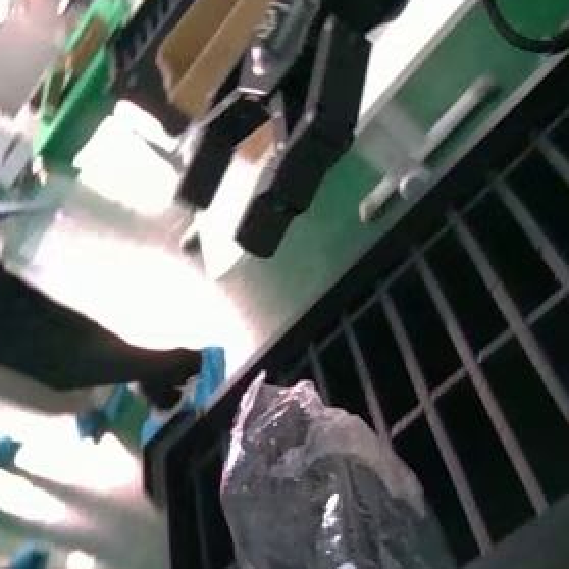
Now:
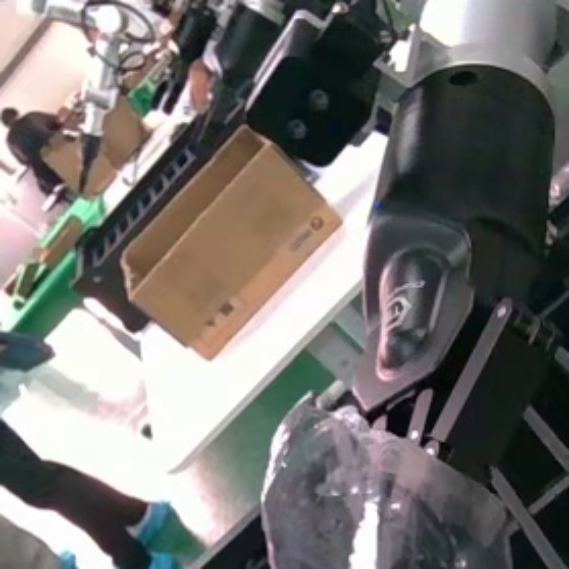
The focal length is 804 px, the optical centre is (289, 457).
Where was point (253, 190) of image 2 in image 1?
out of view
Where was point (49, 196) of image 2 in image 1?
out of view
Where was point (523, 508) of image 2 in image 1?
out of view
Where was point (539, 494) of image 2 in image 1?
out of view
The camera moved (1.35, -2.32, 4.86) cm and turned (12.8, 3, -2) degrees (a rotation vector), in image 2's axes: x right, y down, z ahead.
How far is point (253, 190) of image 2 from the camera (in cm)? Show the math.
In image 1: out of view, so can't triangulate
Estimated depth ≈ 112.9 cm
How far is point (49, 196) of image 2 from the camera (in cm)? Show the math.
In image 1: out of view, so can't triangulate
Estimated depth ≈ 575.1 cm
